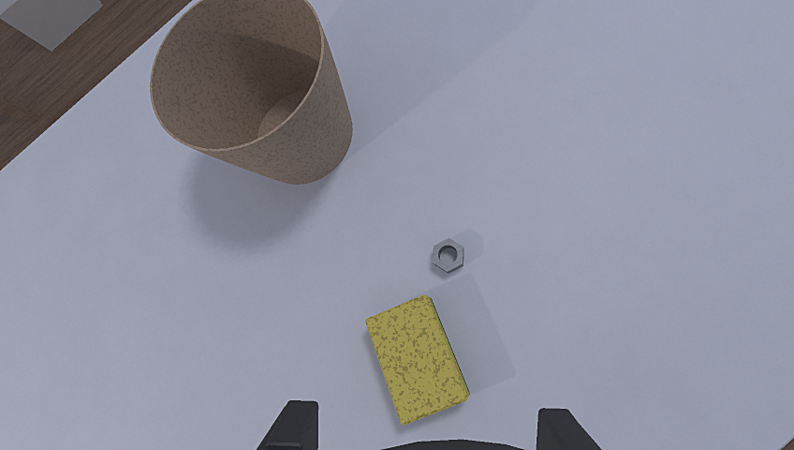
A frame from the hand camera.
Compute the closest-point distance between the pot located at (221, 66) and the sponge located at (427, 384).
143 mm
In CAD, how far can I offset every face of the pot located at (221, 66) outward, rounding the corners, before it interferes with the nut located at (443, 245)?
126 mm
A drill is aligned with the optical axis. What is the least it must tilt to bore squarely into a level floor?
19°
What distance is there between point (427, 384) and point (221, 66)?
333 mm
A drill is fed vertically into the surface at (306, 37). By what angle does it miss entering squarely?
82°
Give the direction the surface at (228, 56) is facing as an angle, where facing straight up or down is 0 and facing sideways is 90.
81°
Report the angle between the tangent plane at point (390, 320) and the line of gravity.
90°
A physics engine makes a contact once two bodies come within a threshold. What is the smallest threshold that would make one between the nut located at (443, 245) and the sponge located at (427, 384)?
26 mm
